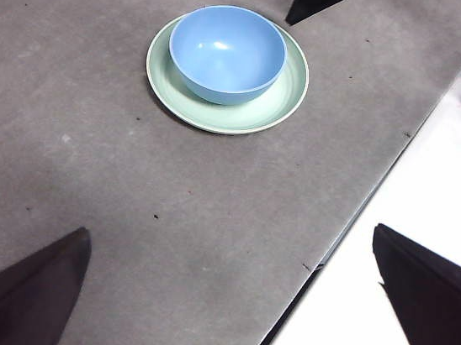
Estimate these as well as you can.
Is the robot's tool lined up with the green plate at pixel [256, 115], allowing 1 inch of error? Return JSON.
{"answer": false}
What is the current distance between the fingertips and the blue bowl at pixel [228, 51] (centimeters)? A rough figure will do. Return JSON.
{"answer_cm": 41}
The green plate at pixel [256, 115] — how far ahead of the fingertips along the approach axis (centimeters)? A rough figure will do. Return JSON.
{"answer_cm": 34}
